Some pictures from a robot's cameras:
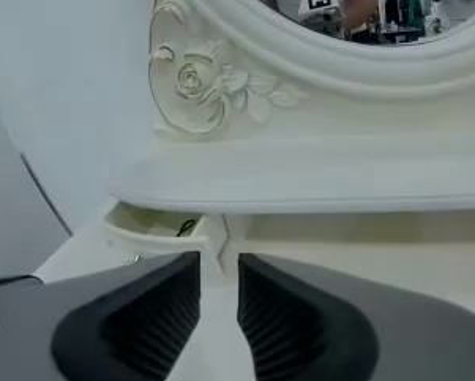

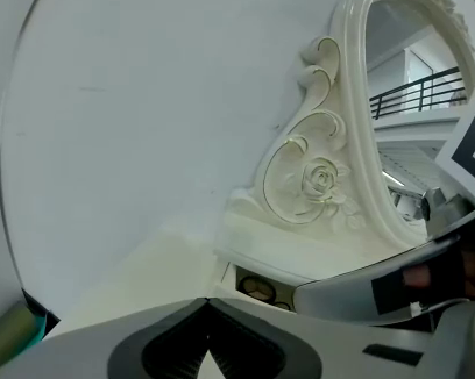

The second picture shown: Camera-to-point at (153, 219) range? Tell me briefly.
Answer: It's 32.0 cm away.
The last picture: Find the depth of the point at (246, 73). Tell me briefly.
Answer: Close to 28.5 cm.
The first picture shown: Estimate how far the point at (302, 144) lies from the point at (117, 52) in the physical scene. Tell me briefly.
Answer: I get 34.1 cm.
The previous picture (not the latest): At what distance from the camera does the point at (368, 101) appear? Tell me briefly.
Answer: 23.1 cm.
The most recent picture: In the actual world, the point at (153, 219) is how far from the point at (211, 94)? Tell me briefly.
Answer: Around 25.7 cm.
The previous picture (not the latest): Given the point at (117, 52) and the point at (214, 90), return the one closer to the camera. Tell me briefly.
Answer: The point at (214, 90), it seems.
